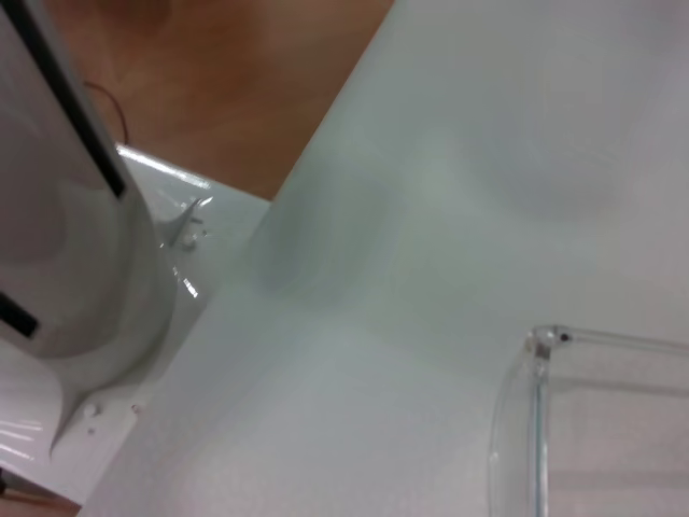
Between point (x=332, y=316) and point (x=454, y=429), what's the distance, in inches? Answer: 2.4 inches
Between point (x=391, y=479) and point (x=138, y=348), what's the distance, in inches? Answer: 20.1 inches
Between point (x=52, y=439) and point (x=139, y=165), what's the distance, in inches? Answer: 12.9 inches
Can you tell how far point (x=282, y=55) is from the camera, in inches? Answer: 45.7 inches
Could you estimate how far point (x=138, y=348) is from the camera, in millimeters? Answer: 678 millimeters
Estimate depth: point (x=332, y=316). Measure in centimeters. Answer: 24.6 centimeters
